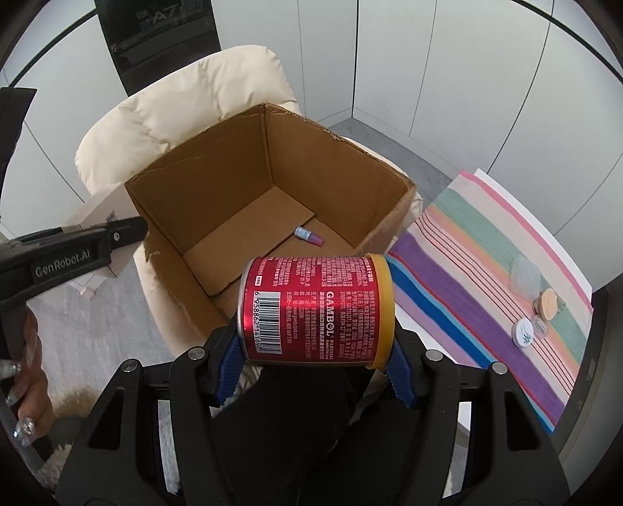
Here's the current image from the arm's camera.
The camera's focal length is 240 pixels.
Would the spot at (435, 151) be farther from the viewpoint than the spot at (316, 205)?
yep
Would the spot at (389, 51) be farther from the viewpoint than the spot at (416, 152)?
nope
Need depth of the spot at (219, 109) from the camera. A rough figure will do. Reply in plain English.
In this image, the depth of the spot at (219, 109) is roughly 0.45 metres.
Quick one: depth of the spot at (237, 180)? A rough figure will do. Reply in plain English.
The depth of the spot at (237, 180) is 0.44 metres.
What is the distance between the camera and the spot at (202, 60)? A rough figure will do. Reply in plain English.
The spot at (202, 60) has a depth from the camera of 0.37 metres.
Estimate how far the spot at (202, 60) lies from the spot at (237, 180) in the physical scene. A rough figure will do. Reply in plain English.
Taking depth into account, the spot at (237, 180) and the spot at (202, 60) are 0.31 metres apart.
